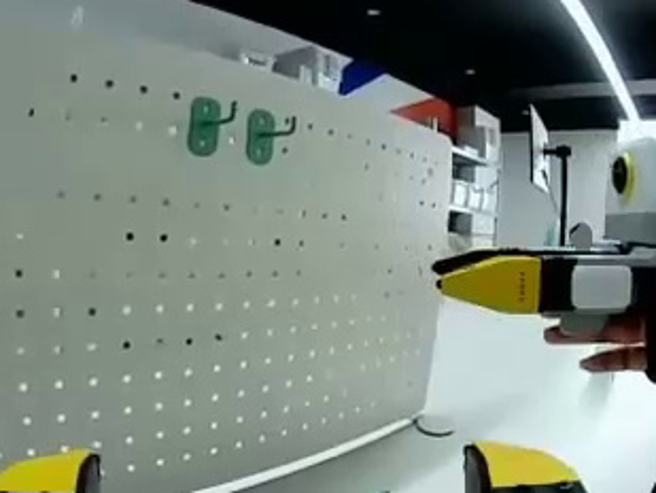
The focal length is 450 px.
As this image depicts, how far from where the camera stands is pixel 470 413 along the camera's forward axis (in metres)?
0.596

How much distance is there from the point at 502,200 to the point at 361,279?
5163 millimetres

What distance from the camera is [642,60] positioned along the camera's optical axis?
3421 millimetres

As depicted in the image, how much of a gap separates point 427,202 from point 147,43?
1.190 ft

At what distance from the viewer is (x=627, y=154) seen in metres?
0.223

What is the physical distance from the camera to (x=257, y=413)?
37.9 cm

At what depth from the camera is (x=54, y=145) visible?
0.241 meters

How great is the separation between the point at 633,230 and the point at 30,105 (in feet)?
1.219

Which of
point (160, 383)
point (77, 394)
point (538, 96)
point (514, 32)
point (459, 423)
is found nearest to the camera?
point (77, 394)

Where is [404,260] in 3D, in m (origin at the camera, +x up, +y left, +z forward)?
(-0.016, -0.086, 0.503)

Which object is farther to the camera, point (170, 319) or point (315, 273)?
point (315, 273)

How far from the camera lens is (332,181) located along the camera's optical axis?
0.413 metres

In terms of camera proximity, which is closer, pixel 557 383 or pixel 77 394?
pixel 77 394

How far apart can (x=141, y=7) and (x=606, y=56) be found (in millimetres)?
3676

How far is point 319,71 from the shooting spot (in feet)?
9.972

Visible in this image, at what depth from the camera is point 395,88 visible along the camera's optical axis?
4467 mm

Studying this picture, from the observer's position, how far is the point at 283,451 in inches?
15.95

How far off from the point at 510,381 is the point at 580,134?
5.445m

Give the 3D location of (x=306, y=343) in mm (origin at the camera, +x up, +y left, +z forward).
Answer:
(-89, 19, 410)

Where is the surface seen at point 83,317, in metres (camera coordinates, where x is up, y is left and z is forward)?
(-0.048, 0.162, 0.266)

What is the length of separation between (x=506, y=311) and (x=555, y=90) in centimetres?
519.4

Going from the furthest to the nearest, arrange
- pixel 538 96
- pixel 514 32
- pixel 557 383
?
pixel 538 96, pixel 514 32, pixel 557 383

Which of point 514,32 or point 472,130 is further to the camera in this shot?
point 472,130
